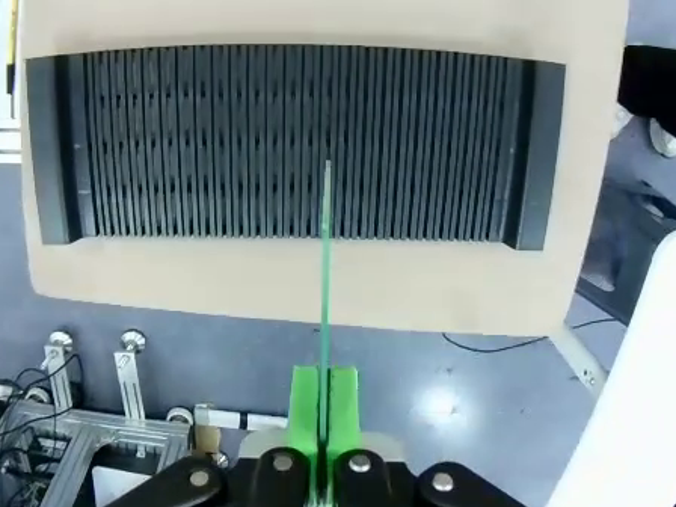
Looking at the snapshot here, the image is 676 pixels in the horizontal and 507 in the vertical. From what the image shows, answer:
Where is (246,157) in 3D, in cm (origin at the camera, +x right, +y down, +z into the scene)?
(-8.1, -8.6, 47.3)

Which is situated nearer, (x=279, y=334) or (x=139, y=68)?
(x=139, y=68)

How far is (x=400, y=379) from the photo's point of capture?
165.8cm

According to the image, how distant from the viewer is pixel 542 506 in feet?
6.393

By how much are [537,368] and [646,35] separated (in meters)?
1.105

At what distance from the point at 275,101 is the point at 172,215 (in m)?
0.144

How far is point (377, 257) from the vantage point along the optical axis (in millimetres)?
540

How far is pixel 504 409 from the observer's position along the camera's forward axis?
68.40 inches

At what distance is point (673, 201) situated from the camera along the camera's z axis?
1490mm

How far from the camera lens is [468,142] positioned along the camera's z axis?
1.578ft

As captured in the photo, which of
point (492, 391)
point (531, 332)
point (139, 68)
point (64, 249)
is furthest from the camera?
point (492, 391)

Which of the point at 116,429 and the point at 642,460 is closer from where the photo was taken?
the point at 642,460

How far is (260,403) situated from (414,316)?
1.216m

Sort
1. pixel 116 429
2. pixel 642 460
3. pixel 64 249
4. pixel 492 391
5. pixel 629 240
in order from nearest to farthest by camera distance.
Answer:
pixel 64 249 → pixel 642 460 → pixel 629 240 → pixel 116 429 → pixel 492 391

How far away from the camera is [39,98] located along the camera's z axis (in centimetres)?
41.7

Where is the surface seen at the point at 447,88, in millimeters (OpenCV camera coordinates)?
(99, -148, 463)

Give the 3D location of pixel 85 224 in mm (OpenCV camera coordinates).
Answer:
(-246, -29, 487)

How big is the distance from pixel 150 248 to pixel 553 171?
15.69 inches

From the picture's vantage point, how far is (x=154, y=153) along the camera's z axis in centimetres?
47.1

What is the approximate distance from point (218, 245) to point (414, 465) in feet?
5.031

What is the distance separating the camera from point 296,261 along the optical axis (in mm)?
537

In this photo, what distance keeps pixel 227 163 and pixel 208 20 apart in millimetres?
134
